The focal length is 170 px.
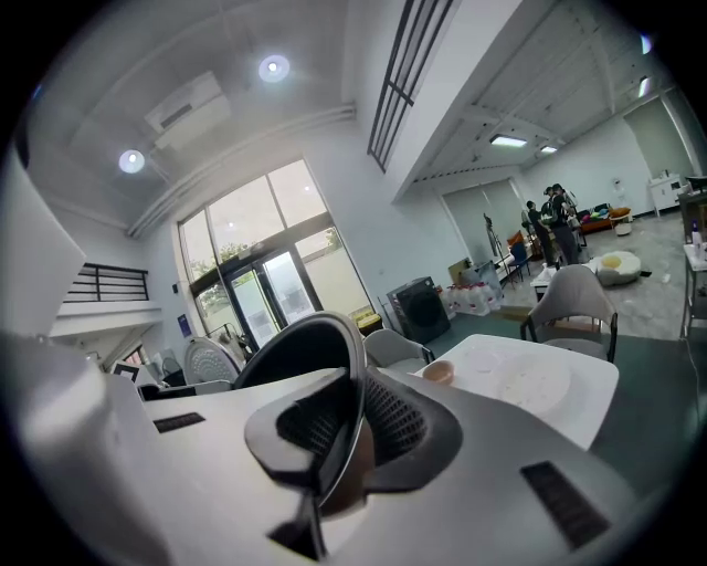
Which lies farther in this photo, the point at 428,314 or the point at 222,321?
the point at 222,321

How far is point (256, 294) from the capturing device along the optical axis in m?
3.59

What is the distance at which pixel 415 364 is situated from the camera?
1206mm

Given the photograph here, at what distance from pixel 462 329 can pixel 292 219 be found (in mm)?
4203

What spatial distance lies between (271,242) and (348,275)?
1980 millimetres

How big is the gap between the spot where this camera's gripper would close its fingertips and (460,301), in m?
3.48

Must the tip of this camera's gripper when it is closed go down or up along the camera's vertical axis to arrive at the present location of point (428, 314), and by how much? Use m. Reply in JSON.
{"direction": "down", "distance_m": 0.400}

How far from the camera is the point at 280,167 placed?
12.418 feet

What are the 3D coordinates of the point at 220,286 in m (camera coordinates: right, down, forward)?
(-3.317, 0.012, 3.479)

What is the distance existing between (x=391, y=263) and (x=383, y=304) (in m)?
0.90

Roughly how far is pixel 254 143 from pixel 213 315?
434.8 centimetres

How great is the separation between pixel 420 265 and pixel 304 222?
2.85 meters

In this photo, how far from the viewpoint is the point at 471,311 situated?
2.75m

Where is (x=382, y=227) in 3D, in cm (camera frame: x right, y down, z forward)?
(59.6, -130.9, 358.2)

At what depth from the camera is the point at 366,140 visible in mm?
3635

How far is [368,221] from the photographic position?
140.43 inches

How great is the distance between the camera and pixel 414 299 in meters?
2.55

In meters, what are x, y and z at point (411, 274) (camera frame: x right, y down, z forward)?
(1.222, -0.256, 3.589)

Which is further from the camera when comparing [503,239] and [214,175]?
[503,239]

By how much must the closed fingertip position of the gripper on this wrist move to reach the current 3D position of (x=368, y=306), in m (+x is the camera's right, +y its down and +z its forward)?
(0.295, 0.414, 3.711)

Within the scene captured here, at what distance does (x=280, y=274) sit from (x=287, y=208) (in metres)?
1.64

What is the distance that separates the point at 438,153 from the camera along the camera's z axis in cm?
255.9

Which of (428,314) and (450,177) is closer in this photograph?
(428,314)

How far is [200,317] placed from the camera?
3341 millimetres

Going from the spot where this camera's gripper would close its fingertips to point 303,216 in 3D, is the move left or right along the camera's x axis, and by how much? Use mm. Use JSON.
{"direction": "left", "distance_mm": 1251}
